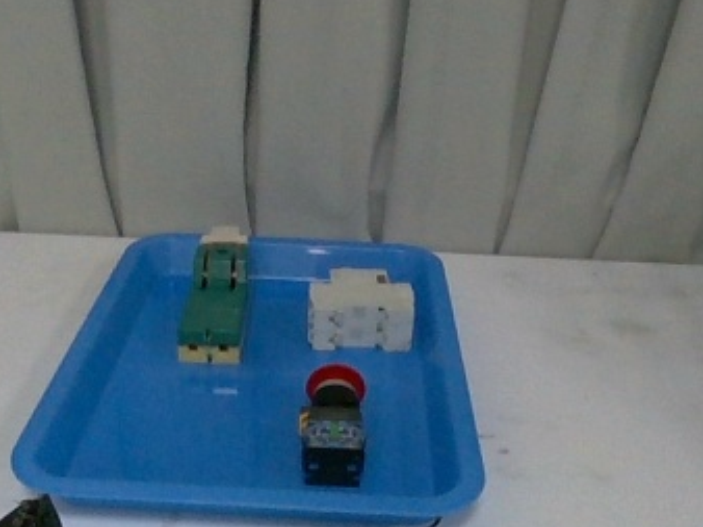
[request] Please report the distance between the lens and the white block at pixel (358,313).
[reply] about 0.595 m
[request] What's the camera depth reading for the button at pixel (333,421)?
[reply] about 0.479 m
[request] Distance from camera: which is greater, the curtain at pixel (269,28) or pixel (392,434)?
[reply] the curtain at pixel (269,28)
